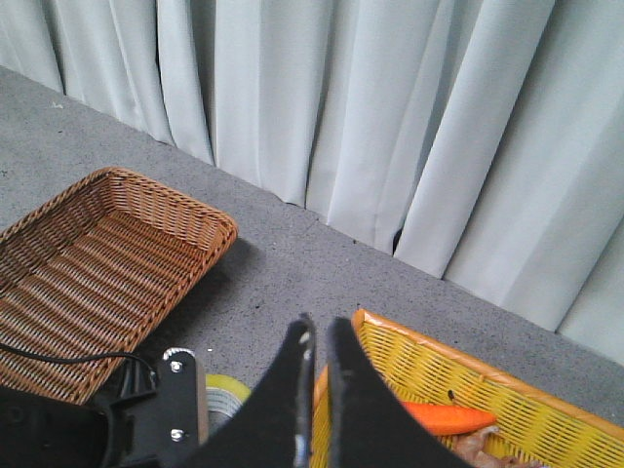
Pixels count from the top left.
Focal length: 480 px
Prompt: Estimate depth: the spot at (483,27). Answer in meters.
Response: The spot at (483,27) sits about 0.456 m away.

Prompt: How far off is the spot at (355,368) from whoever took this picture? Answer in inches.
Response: Roughly 3.4 in.

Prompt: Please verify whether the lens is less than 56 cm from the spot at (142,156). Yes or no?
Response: no

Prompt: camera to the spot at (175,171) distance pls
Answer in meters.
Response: Its depth is about 0.802 m.

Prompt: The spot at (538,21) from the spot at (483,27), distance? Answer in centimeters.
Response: They're about 4.9 cm apart.

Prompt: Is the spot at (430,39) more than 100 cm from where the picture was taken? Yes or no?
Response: no

